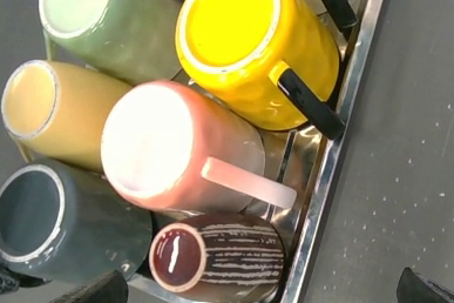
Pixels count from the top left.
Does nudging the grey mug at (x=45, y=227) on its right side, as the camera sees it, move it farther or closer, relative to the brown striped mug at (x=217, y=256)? farther
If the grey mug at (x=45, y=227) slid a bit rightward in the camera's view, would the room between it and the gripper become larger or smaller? smaller
